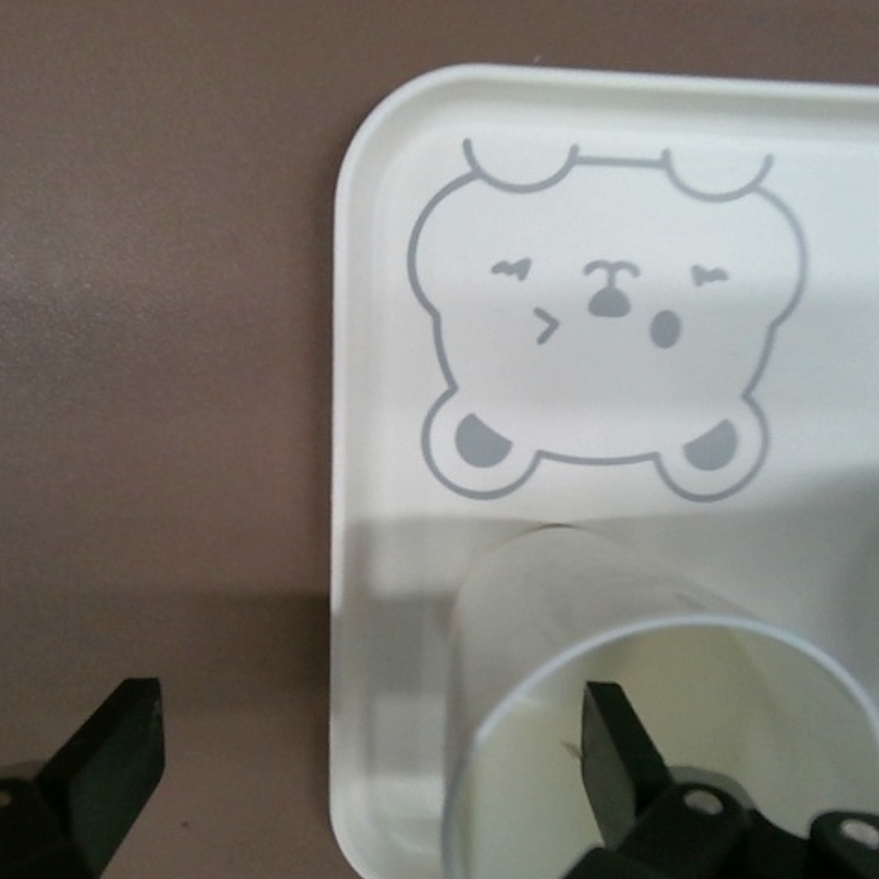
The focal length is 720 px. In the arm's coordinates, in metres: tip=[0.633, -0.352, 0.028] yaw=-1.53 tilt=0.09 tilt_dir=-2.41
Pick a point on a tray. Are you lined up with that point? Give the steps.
Tray: at (679, 317)
Where the gripper would land: (372, 660)
Gap right in the image ≈ 0.082 m
Gap up in the image ≈ 0.090 m
Image right, in the arm's axes = (cos(yaw), sin(yaw)) = (cos(-1.53), sin(-1.53)) = (0.041, -0.999)
Image up, in the arm's axes = (-sin(yaw), cos(yaw)) = (0.999, 0.041)
Move = gap right * image right + gap up * image up = 0.082 * (0.041, -0.999) + 0.090 * (0.999, 0.041) = (0.093, -0.078) m
New position = tip + move = (0.633, -0.352) + (0.093, -0.078) = (0.726, -0.430) m
Distance to move = sqrt(0.093^2 + (-0.078)^2) = 0.121 m
Lined up (within 0.02 m)? 0.121 >= 0.02, so no
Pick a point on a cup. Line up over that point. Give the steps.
Cup: at (561, 612)
Where the gripper would land: (372, 660)
Gap right in the image ≈ 0.038 m
Gap up in the image ≈ 0.032 m
Image right, in the arm's axes = (cos(yaw), sin(yaw)) = (cos(-1.53), sin(-1.53)) = (0.041, -0.999)
Image up, in the arm's axes = (-sin(yaw), cos(yaw)) = (0.999, 0.041)
Move = gap right * image right + gap up * image up = 0.038 * (0.041, -0.999) + 0.032 * (0.999, 0.041) = (0.034, -0.037) m
New position = tip + move = (0.633, -0.352) + (0.034, -0.037) = (0.667, -0.389) m
Distance to move = sqrt(0.034^2 + (-0.037)^2) = 0.050 m
Lined up before moving (within 0.02 m)? 0.050 >= 0.02, so no
